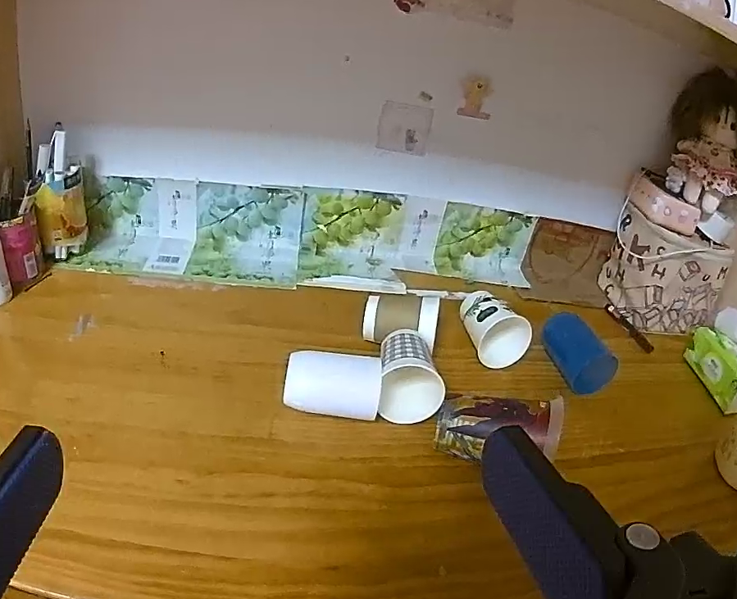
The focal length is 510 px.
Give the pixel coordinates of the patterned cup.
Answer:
(492, 424)

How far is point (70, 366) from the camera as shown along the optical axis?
1.514ft

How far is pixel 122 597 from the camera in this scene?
0.29m

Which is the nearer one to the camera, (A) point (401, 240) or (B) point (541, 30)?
(B) point (541, 30)

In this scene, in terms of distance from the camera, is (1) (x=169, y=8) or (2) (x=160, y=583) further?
(1) (x=169, y=8)

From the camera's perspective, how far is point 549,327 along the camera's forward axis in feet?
2.04

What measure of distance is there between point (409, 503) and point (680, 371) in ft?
1.67

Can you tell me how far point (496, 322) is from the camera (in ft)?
1.85

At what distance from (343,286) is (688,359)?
552mm

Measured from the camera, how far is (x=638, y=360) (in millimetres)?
662

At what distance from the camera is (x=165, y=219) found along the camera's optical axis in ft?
2.27

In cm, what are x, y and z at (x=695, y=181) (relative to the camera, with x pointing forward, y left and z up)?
(64.5, -51.6, 17.1)

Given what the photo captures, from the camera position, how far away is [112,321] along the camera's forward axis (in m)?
0.54

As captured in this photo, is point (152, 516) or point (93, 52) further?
point (93, 52)

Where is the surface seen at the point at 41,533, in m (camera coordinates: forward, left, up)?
(0.307, 0.249, -0.193)

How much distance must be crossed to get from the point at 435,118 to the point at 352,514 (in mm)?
506

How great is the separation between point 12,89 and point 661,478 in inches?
37.53

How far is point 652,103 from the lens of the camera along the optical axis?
2.174 ft
